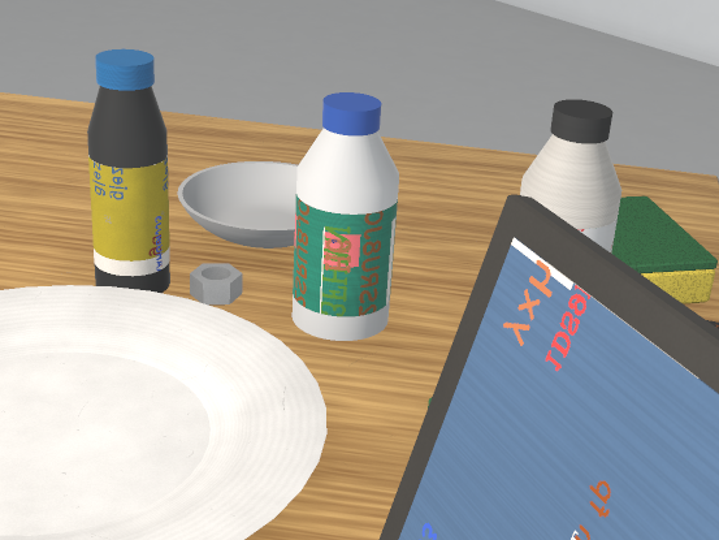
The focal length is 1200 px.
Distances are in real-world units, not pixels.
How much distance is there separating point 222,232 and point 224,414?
18.0 cm

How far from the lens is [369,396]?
1.987 ft

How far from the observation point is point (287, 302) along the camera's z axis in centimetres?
69.0

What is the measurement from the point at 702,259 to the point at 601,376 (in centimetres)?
45.8

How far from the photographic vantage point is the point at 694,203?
2.826 feet

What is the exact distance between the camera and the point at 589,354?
279mm

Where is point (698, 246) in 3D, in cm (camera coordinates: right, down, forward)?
(20.7, -1.4, 72.3)

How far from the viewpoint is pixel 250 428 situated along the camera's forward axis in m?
0.557

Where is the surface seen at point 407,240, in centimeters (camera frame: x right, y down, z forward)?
(3.1, -1.9, 77.6)

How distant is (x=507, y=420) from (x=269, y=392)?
293 millimetres

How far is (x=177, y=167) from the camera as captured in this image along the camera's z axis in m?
0.862

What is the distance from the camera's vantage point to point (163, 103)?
283.4 centimetres

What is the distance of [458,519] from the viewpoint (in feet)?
1.033

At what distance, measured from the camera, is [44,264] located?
715mm

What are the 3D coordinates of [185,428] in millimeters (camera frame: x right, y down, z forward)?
(-82, 74, 564)

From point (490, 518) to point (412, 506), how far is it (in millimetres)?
36
